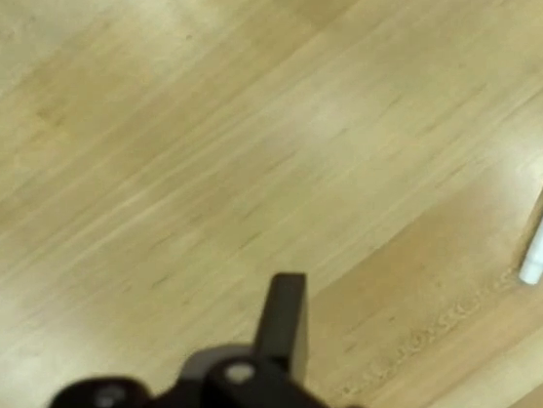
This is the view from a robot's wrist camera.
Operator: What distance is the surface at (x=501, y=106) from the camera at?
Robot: 26.2cm
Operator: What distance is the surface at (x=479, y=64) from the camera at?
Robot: 25.6cm
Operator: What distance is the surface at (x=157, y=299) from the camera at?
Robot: 28.7cm
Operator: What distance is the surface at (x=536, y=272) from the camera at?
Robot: 28.0cm
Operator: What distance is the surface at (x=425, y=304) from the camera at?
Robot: 29.2cm
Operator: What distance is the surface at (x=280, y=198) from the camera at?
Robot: 27.2cm
